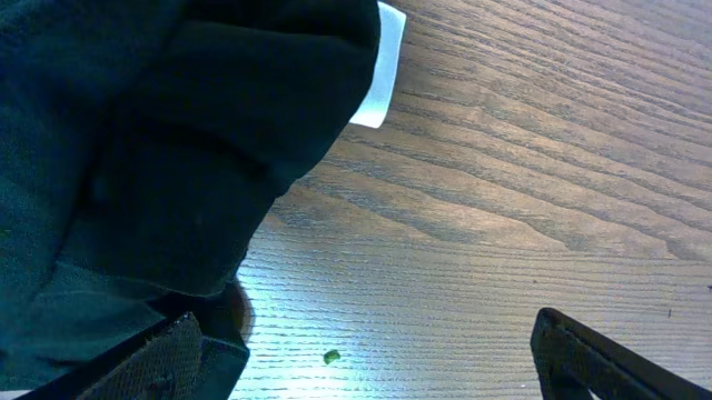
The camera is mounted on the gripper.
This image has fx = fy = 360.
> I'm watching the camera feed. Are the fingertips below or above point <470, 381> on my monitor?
above
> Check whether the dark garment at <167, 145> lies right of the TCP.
nope
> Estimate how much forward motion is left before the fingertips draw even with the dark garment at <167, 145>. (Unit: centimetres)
4.6 cm
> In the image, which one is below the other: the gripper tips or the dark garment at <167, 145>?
the gripper tips
